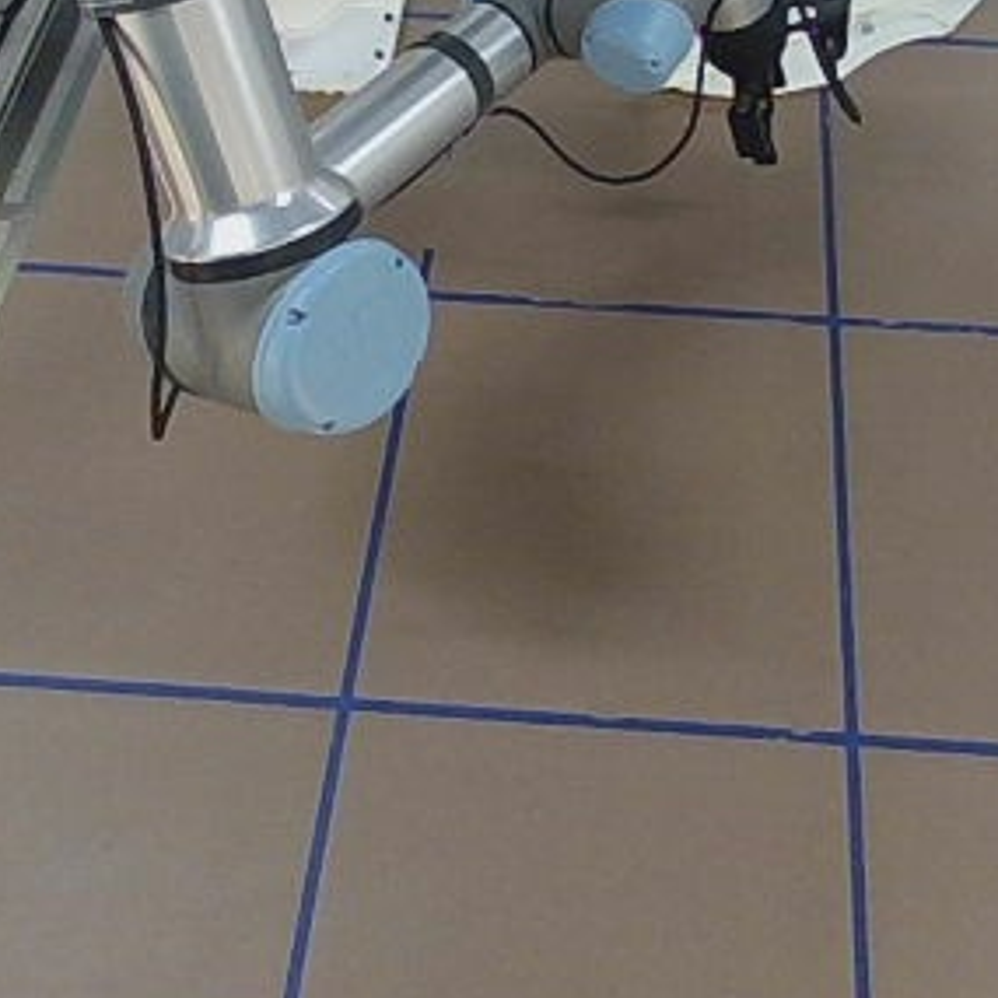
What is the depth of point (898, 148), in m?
1.366
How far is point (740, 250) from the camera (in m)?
1.282
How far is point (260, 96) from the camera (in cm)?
69.2
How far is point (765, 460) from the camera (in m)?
1.147
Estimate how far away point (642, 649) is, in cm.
104.6
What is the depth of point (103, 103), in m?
1.396
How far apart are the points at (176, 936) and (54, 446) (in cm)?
44.3
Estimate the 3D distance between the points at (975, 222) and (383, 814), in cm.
79.6
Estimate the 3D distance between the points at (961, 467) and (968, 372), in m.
0.102
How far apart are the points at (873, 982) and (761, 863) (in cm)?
10.8
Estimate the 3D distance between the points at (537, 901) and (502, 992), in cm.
6.3
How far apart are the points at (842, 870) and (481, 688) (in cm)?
30.4
